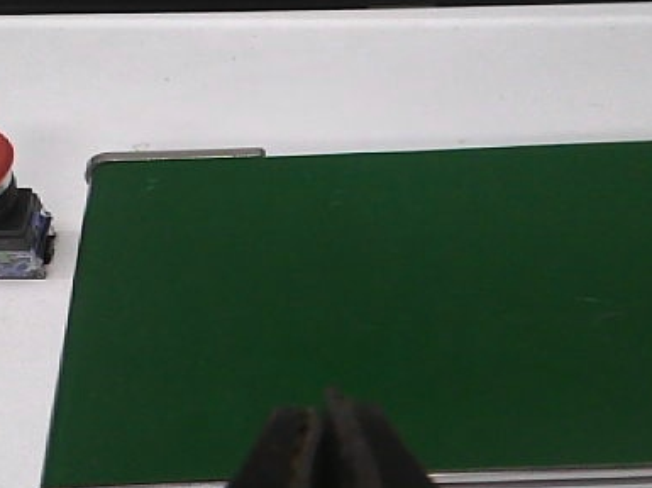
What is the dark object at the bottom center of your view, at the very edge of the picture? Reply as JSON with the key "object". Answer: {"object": "gripper fingers"}
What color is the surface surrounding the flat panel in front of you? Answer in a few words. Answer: White or light gray.
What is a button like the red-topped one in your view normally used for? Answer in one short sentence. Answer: It is normally pressed to stop a machine, often in an emergency.
Determine whether pixel [185, 180] or pixel [166, 56] is closer to the camera. Answer: Pixel [185, 180] is in front.
distance from camera to pixel [11, 41]? Answer: I'd say 52.0 centimetres.
